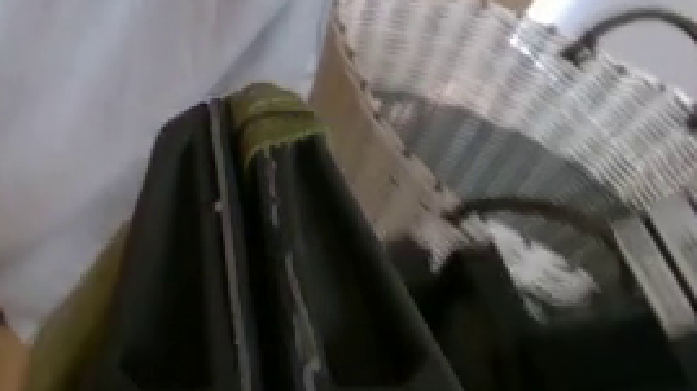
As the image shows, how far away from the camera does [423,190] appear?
0.752 metres

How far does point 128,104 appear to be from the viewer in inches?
17.71

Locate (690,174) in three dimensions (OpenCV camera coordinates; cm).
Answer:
(34.9, -2.3, 97.3)

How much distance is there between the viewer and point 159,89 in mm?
437

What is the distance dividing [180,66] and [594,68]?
0.659 meters

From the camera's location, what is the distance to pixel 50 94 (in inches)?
17.86

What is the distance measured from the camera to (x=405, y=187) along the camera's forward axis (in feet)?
2.512

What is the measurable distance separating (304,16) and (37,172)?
20.1 centimetres

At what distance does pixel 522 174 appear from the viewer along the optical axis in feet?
3.608

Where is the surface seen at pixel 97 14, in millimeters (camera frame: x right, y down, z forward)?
(-128, -93, 410)

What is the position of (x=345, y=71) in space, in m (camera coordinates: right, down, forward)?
(-0.006, -0.118, 0.807)

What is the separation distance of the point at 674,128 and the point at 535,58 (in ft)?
0.523

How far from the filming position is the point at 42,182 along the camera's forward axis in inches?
19.75

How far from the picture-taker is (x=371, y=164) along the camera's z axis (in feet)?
2.603

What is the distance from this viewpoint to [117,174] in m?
0.496
